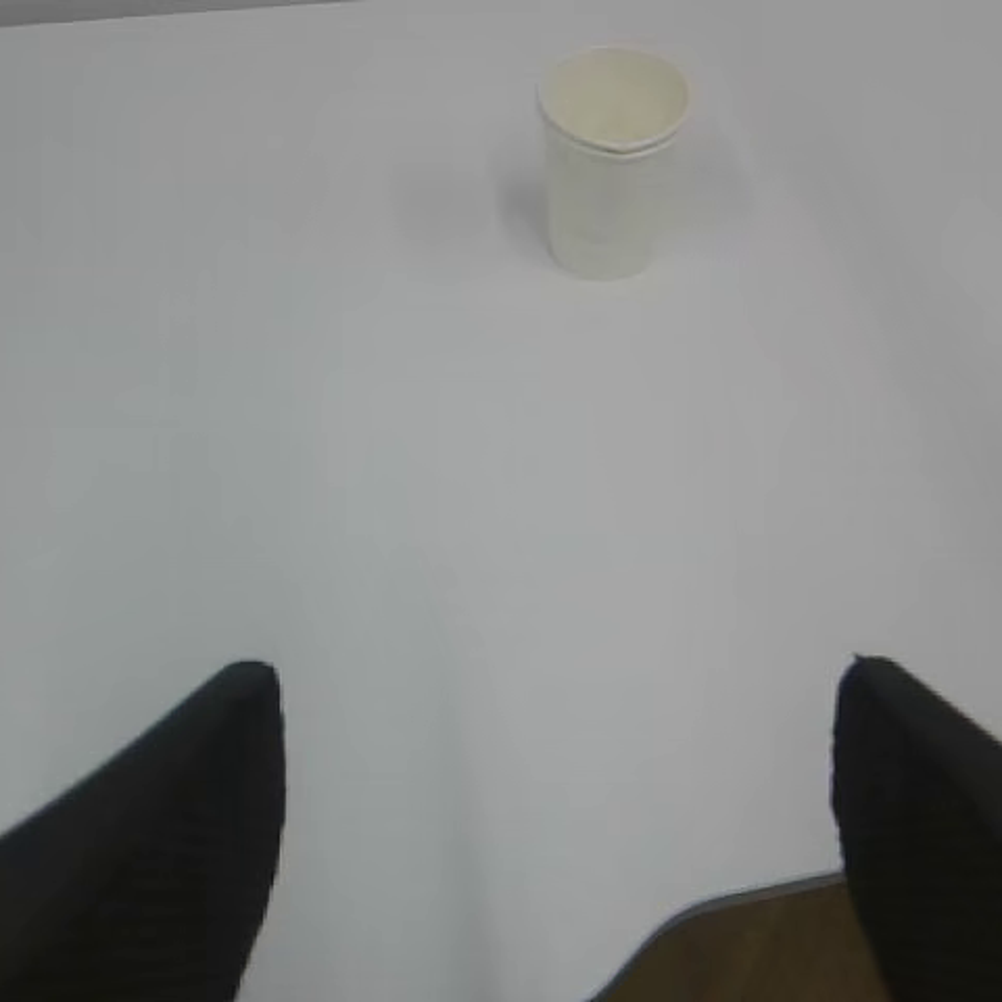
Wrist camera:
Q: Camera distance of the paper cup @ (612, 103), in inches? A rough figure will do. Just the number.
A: 19
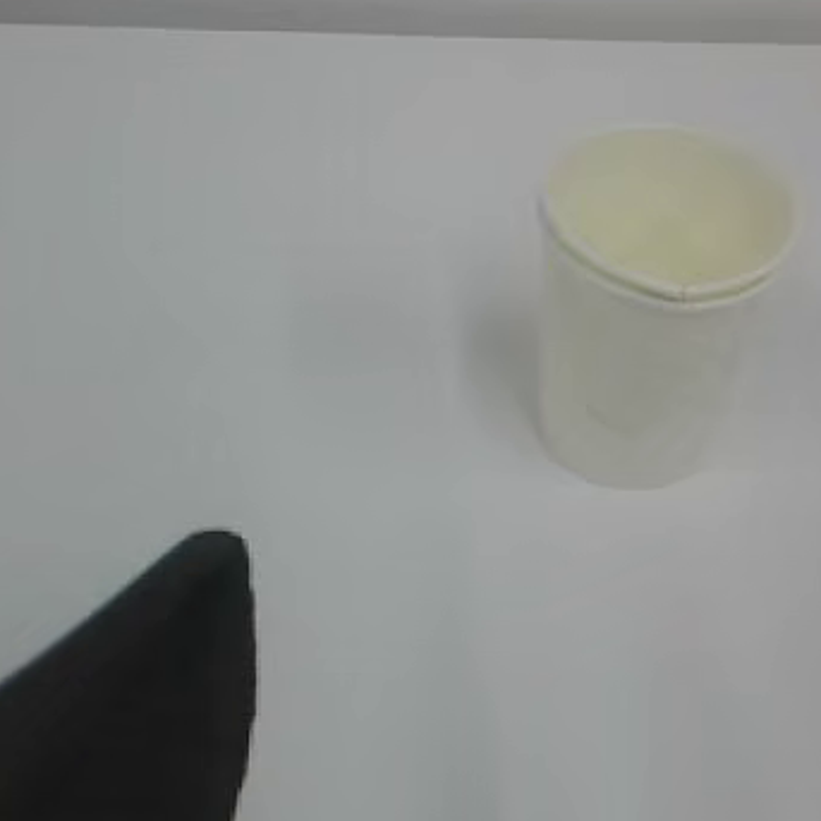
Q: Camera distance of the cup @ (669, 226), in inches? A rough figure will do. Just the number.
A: 14
